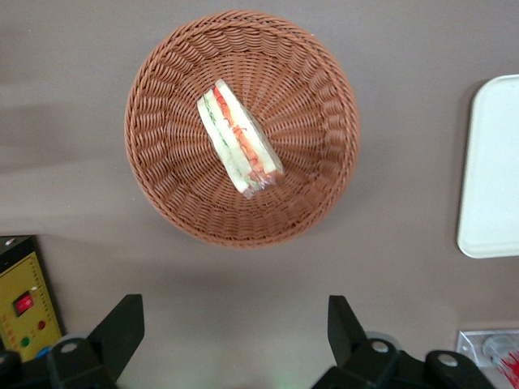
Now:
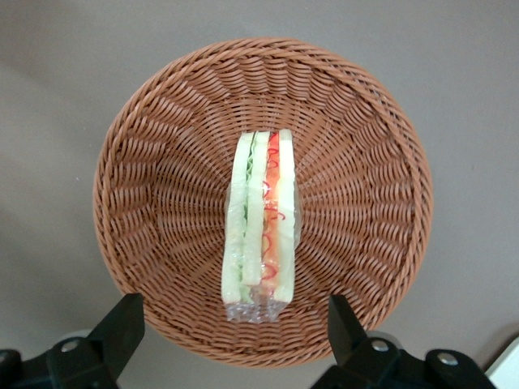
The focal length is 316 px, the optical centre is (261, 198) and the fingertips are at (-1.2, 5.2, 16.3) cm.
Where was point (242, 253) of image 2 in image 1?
[234, 162]
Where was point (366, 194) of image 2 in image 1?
[313, 102]
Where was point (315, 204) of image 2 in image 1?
[279, 120]
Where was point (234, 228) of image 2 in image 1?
[223, 153]
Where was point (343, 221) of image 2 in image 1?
[303, 126]
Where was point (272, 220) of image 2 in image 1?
[240, 134]
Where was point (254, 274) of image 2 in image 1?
[246, 167]
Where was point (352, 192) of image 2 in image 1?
[302, 103]
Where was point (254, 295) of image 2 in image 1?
[253, 178]
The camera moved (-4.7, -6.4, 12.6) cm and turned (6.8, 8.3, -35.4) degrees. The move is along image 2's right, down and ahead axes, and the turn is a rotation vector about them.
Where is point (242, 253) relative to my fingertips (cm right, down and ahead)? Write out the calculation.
Match in image 1: (234, 162)
Lens distortion: small
Without the rotation = (234, 162) rotated by (-6.8, -8.3, 35.4) degrees = (205, 174)
Shift in y = 174 - 253 = -79 px
Pixels from centre = 174 - 198 = -24 px
Depth = (focal length * move down - pixels from centre * move ahead) / shift = (316 * (-6.4) - (-24) * 12.6) / (-79) = (-2022.4 - (-302.4)) / (-79) = -1720 / (-79) = 21.8 cm
Right of the camera = (x - centre x) * depth / focal length = (242 - 261) * 21.8 / 316 = -1.3 cm
Down from the camera = (y - centre y) * depth / focal length = (253 - 198) * 21.8 / 316 = 3.8 cm
From the fingertips = (right, down, depth) - fingertips = (-1.3, 3.8, 21.8) - (-1.2, 5.2, 16.3) = (-0.1, -1.4, 5.5) cm
Between the fingers? no
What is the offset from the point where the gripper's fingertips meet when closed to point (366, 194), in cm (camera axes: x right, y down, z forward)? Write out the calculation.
Match in image 1: (313, 102)
Lens distortion: small
Without the rotation = (313, 102) rotated by (-6.8, -8.3, 35.4) degrees = (302, 173)
Shift in x = 302 - 366 = -64 px
Pixels from centre = 302 - 261 = 41 px
Depth = (focal length * move right - pixels from centre * move ahead) / shift = (316 * (-4.7) - 41 * 12.6) / (-64) = (-1485.2 - 516.6) / (-64) = -2001.8 / (-64) = 31.3 cm
Right of the camera = (x - centre x) * depth / focal length = (366 - 261) * 31.3 / 316 = 10.4 cm
Down from the camera = (y - centre y) * depth / focal length = (194 - 198) * 31.3 / 316 = -0.4 cm
From the fingertips = (right, down, depth) - fingertips = (10.4, -0.4, 31.3) - (-1.2, 5.2, 16.3) = (11.6, -5.6, 15.0) cm
Between the fingers? no
